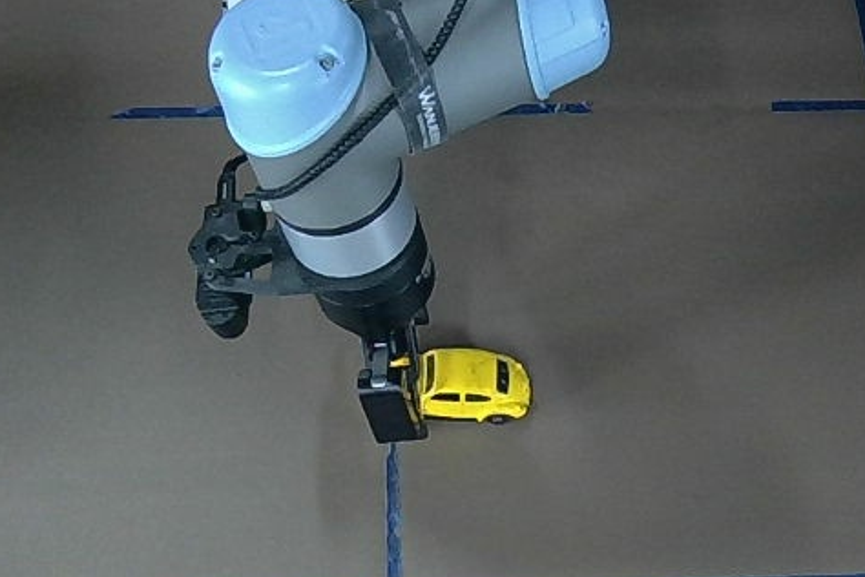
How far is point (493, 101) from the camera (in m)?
0.634
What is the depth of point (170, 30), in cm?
101.7
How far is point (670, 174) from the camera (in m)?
0.978
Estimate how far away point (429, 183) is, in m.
0.967
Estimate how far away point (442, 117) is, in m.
0.630
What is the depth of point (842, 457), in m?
0.887
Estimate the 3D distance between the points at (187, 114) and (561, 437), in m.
0.394
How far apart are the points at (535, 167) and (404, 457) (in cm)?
26.4
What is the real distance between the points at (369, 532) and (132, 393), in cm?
19.8
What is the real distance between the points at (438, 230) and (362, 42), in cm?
35.4
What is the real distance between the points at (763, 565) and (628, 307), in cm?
21.4
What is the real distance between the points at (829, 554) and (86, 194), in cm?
60.4
